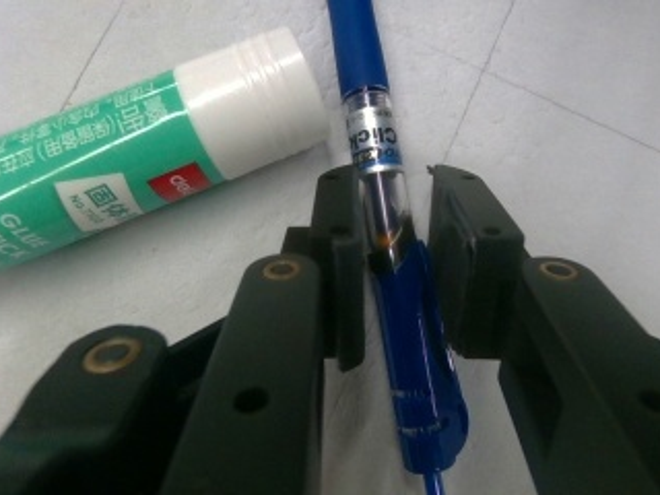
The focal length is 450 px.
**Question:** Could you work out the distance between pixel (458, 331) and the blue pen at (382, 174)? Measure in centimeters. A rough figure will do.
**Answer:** 4 cm.

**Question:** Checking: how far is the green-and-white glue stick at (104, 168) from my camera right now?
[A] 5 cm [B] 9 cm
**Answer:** [B]

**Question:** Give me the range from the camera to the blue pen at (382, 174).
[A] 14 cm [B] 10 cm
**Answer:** [B]

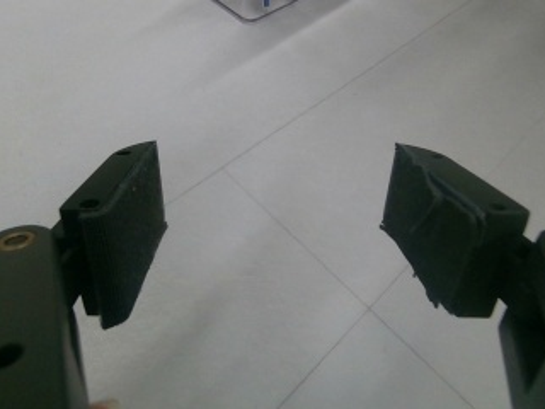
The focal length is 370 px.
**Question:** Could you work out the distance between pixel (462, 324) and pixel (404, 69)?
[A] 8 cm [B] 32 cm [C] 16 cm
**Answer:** [C]

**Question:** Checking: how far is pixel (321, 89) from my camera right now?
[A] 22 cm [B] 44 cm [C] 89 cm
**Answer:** [A]

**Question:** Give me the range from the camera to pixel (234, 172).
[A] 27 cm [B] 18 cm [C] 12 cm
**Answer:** [B]

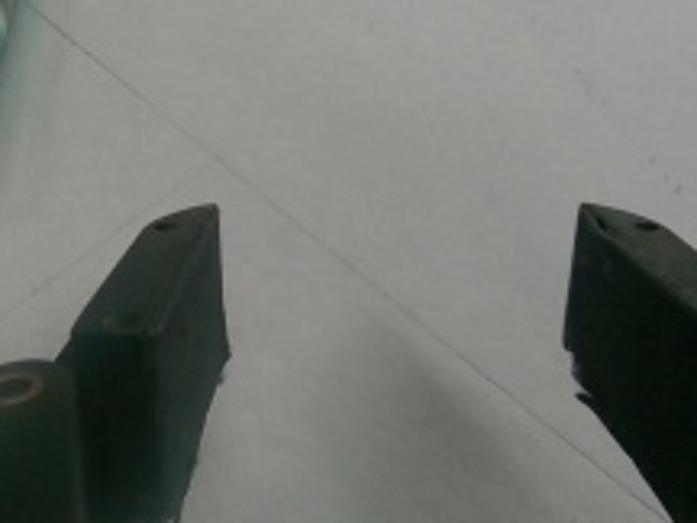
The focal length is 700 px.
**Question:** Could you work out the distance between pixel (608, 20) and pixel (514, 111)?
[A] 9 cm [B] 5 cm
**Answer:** [B]

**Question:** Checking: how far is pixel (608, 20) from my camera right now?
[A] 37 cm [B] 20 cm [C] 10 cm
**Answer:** [B]

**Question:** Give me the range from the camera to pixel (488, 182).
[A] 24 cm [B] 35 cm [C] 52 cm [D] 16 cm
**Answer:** [D]

